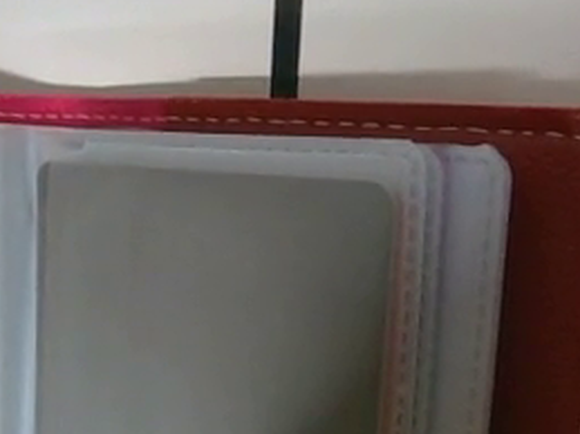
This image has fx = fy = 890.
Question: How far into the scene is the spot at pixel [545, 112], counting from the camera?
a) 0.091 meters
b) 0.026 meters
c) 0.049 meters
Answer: a

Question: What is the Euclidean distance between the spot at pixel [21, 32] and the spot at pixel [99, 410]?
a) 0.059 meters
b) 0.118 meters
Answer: a

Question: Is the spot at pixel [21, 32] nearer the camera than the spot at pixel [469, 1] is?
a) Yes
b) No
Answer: b

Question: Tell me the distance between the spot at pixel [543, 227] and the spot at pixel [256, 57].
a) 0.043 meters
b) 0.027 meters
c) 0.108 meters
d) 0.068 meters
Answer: a

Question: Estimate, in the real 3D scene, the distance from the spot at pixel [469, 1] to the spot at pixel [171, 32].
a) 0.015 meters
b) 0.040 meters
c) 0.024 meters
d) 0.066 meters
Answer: b

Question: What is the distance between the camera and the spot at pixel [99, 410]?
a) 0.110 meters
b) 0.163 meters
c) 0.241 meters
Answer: a

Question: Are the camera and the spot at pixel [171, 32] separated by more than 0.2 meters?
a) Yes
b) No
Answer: b

